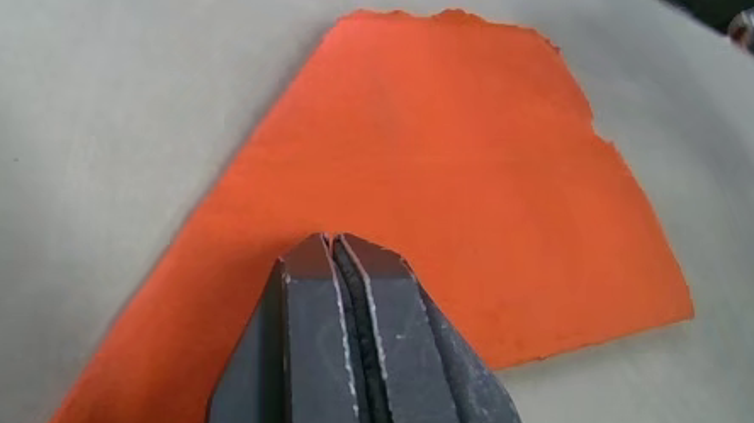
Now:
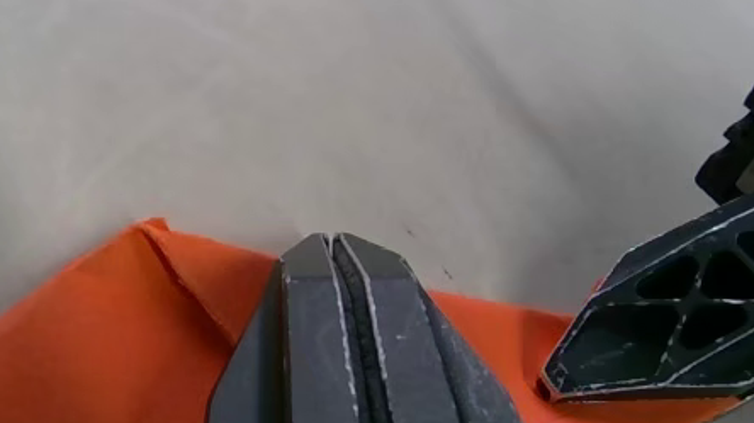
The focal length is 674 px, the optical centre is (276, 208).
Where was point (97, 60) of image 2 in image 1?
[243, 38]
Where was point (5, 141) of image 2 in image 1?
[177, 103]
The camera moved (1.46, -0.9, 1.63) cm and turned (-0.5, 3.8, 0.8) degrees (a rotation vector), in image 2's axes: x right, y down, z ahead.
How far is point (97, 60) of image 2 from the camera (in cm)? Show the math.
Same point in image 1: (243, 38)
Lens distortion: small
Corrected for the turn = (243, 38) rotated by (0.5, -3.8, -0.8) degrees = (195, 32)
Shift in x = 195 - 97 = 98 px
Pixels from centre = 195 - 276 = -81 px
Depth = (focal length * move right - pixels from centre * move ahead) / shift = (674 * 1.46 - (-81) * 1.63) / 98 = (984.04 - (-132.03)) / 98 = 1116.07 / 98 = 11.4 cm
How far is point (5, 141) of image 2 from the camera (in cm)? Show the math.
Same point in image 1: (177, 103)
Lens distortion: small
Corrected for the turn = (177, 103) rotated by (0.5, -3.8, -0.8) degrees = (129, 97)
Shift in x = 129 - 5 = 124 px
Pixels from centre = 129 - 276 = -147 px
Depth = (focal length * move right - pixels from centre * move ahead) / shift = (674 * 1.46 - (-147) * 1.63) / 124 = (984.04 - (-239.61)) / 124 = 1223.65 / 124 = 9.9 cm
